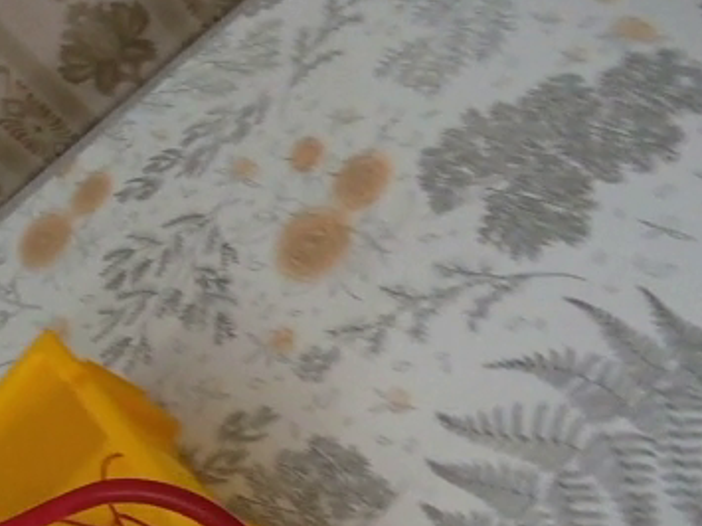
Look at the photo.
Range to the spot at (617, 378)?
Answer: It's about 31.4 centimeters away.
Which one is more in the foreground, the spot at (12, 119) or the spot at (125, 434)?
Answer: The spot at (125, 434), it seems.
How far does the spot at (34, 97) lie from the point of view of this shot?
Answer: Depth: 47.7 centimeters.
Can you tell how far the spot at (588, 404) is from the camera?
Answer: Estimated at 31.3 centimeters.
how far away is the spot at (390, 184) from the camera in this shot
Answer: It's roughly 38.9 centimeters from the lens.
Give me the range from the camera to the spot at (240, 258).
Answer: Its depth is about 40.1 centimeters.
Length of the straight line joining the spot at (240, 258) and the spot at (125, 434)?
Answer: Looks like 13.6 centimeters.
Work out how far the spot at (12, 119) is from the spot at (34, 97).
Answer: Looks like 2.1 centimeters.
